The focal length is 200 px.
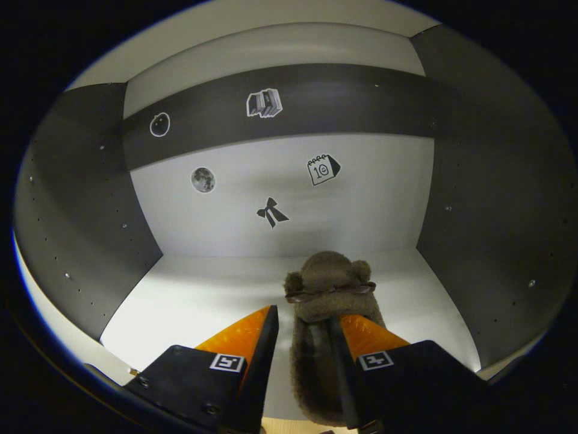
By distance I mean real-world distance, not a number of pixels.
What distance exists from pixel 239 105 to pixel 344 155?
0.16 m

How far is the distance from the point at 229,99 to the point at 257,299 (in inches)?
11.89

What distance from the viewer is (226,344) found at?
0.267 feet

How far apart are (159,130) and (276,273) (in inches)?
12.46

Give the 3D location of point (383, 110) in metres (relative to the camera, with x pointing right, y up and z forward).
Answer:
(0.119, 0.158, 0.190)

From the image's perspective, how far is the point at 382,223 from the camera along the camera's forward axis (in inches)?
10.57

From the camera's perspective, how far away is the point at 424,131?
7.59 inches

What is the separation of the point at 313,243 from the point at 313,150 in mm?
156

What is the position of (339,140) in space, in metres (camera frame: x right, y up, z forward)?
(0.063, 0.109, 0.219)

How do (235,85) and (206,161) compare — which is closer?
(235,85)

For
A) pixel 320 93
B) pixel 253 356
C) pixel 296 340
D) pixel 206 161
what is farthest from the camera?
pixel 206 161

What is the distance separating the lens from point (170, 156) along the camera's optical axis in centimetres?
24.5

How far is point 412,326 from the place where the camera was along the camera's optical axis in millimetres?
150

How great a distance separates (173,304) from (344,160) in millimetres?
330

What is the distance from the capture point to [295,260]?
0.30 m

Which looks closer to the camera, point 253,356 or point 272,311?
point 253,356

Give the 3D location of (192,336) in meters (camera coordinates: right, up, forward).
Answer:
(-0.119, -0.161, 0.168)

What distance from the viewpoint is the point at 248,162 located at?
0.24 metres

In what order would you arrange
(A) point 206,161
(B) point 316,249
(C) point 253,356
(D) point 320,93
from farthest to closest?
(B) point 316,249
(A) point 206,161
(D) point 320,93
(C) point 253,356

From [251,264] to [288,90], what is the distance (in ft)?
0.96

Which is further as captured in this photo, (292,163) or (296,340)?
(292,163)

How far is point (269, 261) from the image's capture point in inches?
11.97

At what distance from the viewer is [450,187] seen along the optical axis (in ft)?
0.59
